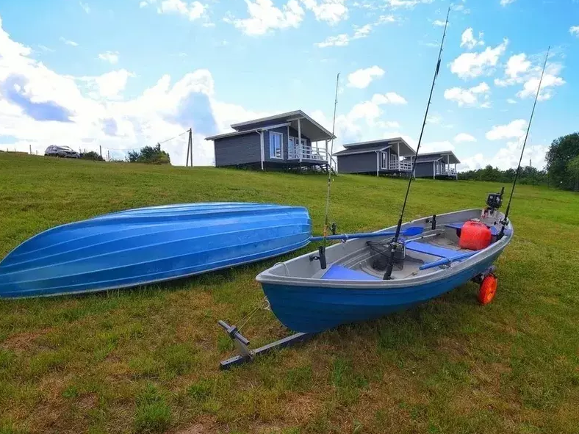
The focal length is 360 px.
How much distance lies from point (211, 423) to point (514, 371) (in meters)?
3.35

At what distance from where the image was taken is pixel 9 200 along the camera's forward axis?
414 inches

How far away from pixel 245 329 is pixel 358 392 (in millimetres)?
1712

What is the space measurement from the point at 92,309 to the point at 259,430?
303cm

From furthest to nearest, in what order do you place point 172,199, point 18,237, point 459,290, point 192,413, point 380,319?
point 172,199, point 18,237, point 459,290, point 380,319, point 192,413

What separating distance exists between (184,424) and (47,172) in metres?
17.0

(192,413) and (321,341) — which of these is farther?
(321,341)

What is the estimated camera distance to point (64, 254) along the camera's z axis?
514 centimetres

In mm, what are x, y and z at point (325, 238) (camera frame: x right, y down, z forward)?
(511, 294, 4917)

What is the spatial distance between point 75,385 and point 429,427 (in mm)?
3228

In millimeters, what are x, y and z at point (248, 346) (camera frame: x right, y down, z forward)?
(-459, 1486, 4135)

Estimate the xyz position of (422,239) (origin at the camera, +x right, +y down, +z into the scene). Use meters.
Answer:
(2.68, 0.46, 7.03)

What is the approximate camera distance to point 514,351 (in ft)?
14.2

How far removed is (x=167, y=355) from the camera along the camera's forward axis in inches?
154

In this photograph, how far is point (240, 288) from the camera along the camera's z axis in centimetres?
579

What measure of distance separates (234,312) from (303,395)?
189 cm

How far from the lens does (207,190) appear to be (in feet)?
48.5

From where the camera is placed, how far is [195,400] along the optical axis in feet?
10.7

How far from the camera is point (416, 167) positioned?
4919cm

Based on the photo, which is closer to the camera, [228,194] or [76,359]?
[76,359]

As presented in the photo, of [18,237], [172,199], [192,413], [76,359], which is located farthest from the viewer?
[172,199]

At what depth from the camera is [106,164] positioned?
1009 inches
